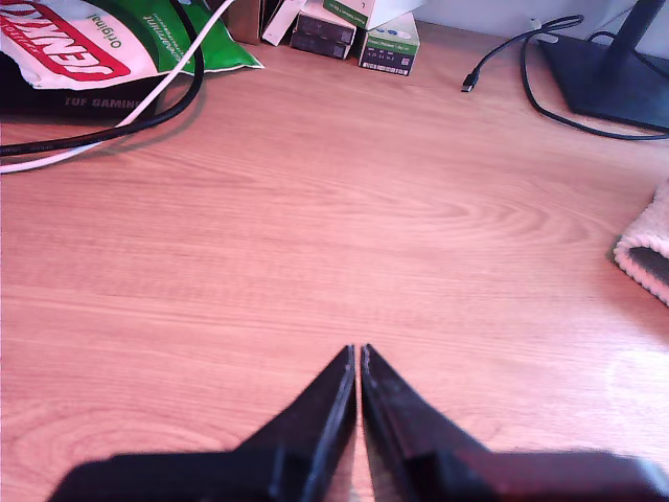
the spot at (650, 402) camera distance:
25 cm
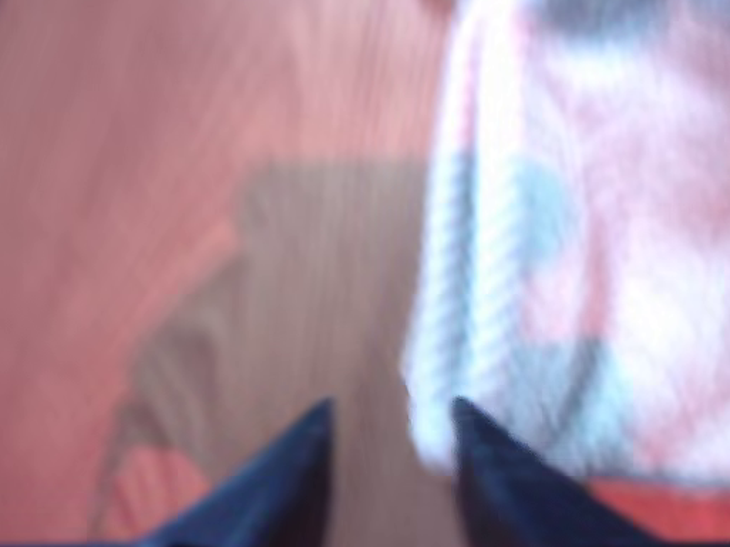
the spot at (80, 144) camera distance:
24 cm
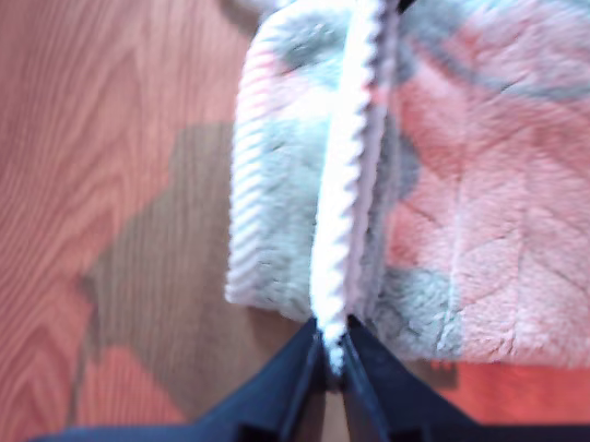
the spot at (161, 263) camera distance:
21 cm
